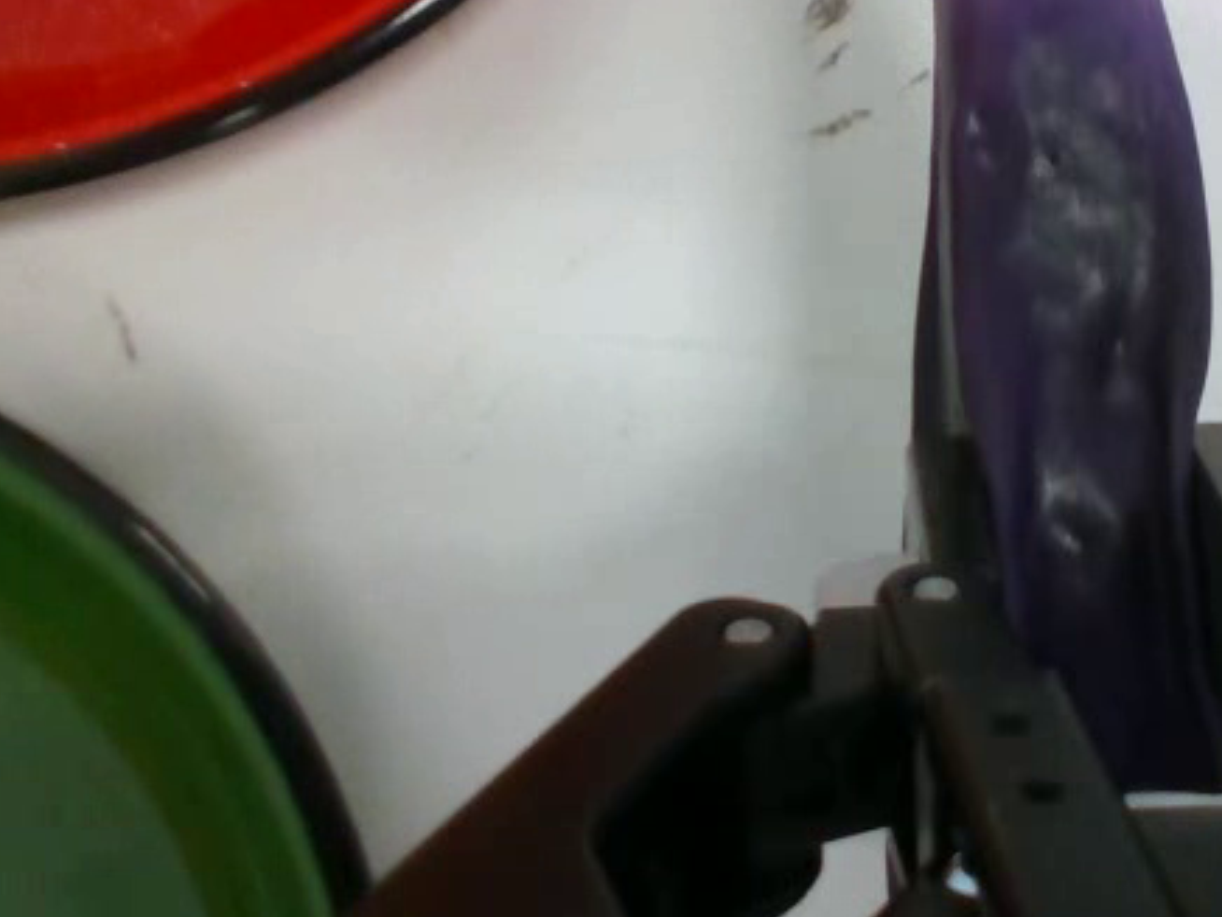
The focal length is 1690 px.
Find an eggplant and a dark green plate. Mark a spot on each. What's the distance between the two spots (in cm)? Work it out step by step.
Eggplant: pixel (1066, 284), depth ≈ 17.1 cm
Dark green plate: pixel (130, 831), depth ≈ 23.6 cm
Difference in the image plane ≈ 14.1 cm
Depth difference = 23.6 - 17.1 = 6.5 cm
Distance = sqrt(difference in the image plane^2 + depth difference^2) = sqrt(14.1^2 + 6.5^2) = 15.5 cm
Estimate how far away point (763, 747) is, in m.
0.139
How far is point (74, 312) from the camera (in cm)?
25.7
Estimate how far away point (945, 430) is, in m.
0.179
